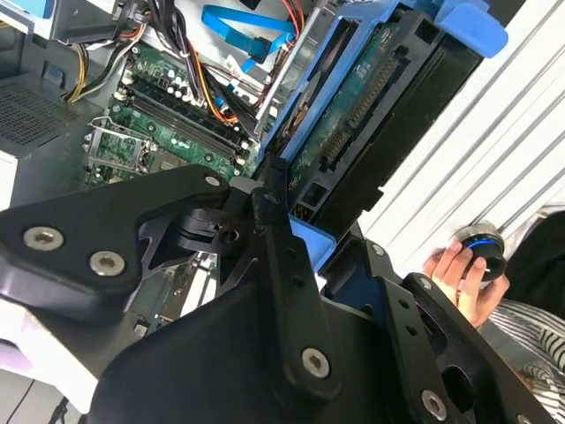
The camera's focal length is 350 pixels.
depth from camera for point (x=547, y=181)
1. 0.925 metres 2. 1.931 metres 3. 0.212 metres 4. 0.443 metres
4
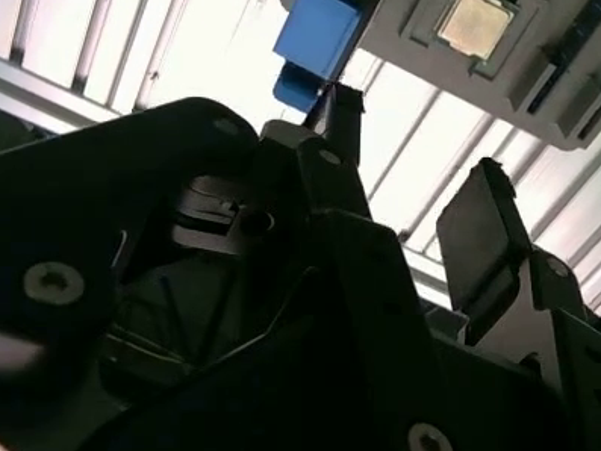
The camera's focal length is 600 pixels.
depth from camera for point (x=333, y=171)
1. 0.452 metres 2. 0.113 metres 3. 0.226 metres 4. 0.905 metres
2
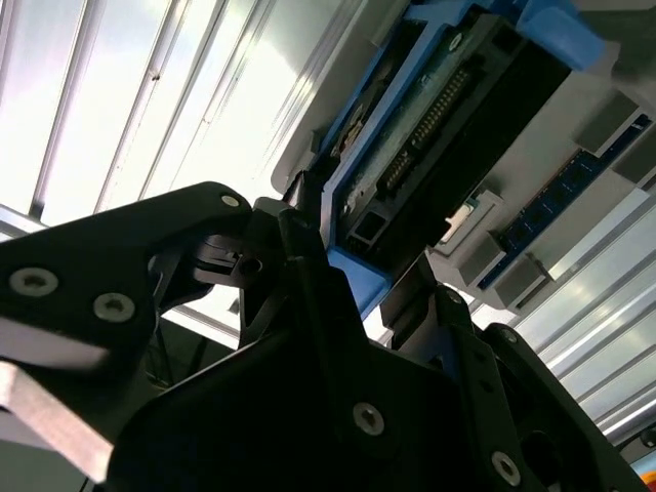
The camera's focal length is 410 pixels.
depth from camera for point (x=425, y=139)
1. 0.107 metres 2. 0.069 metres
1
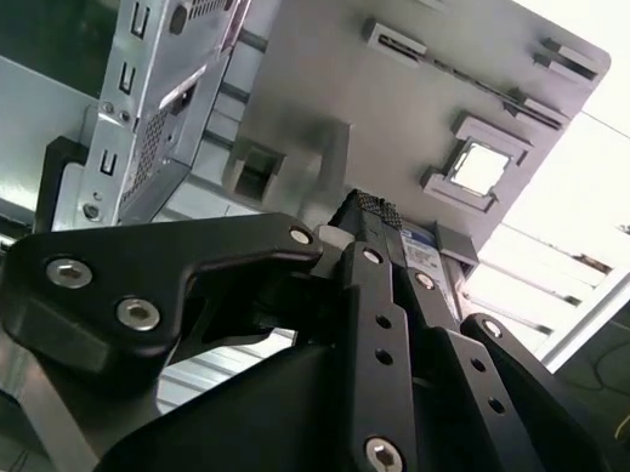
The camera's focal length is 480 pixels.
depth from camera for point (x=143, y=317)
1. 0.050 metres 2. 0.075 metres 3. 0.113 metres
2
